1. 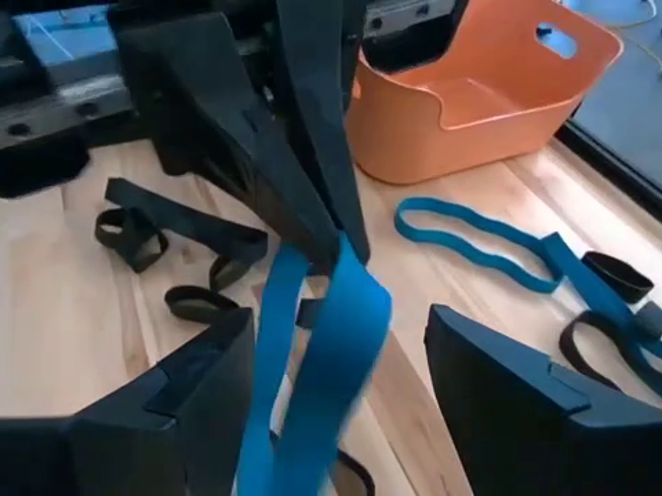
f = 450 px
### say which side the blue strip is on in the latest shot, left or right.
Right.

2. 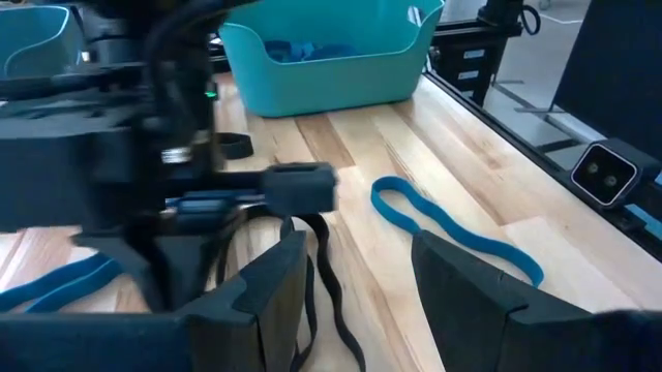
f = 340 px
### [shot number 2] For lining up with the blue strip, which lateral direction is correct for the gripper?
Right.

